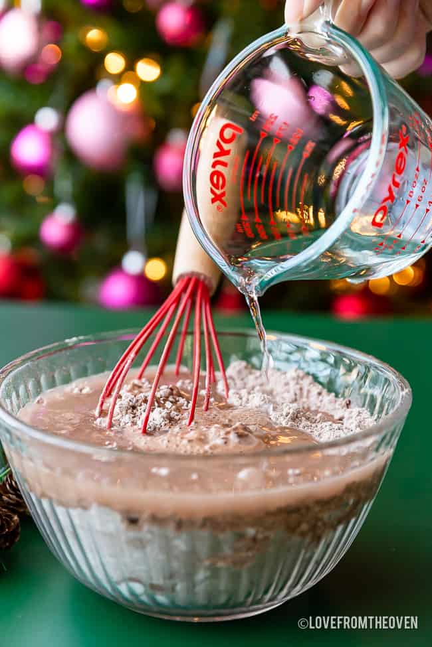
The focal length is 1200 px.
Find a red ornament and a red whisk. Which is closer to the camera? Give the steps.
Red ornament: at (359, 306), depth ≈ 136.4 cm
Red whisk: at (176, 316), depth ≈ 65.7 cm
Comparison: 65.7 < 136.4
Closer to the camera: red whisk
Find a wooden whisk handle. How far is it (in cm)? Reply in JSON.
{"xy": [193, 257], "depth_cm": 65.6}
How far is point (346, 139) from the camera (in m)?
0.621
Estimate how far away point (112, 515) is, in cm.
50.9
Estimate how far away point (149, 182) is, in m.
1.313
